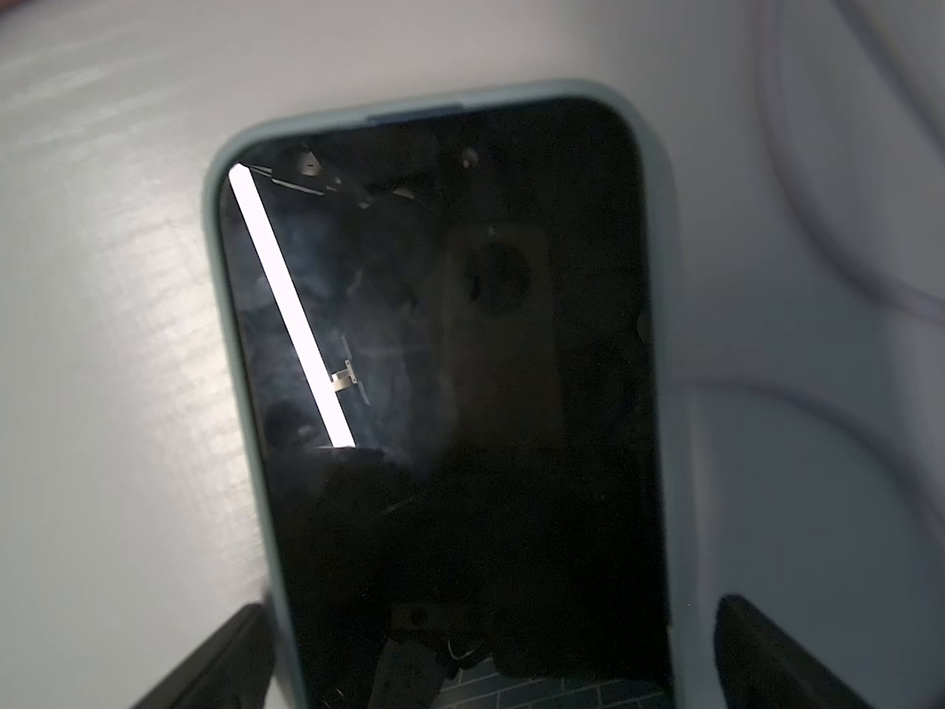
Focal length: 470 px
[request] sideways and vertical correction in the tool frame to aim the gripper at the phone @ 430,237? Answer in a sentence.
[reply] It's 0.9 centimeters left and 6.8 centimeters up.
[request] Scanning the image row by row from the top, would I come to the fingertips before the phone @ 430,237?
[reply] No.
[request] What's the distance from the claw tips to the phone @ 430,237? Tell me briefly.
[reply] About 7.1 centimeters.
